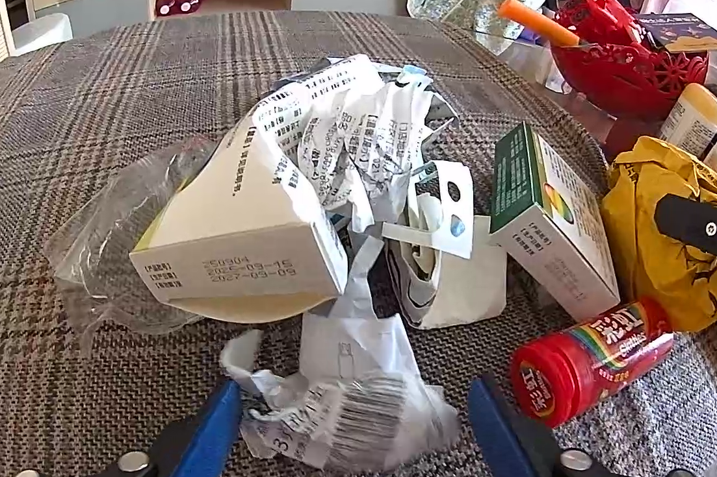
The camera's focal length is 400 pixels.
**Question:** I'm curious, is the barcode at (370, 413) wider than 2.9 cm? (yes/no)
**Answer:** no

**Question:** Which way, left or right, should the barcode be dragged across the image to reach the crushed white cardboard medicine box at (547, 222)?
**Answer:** right

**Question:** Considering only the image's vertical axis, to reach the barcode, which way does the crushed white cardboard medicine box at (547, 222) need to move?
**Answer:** down

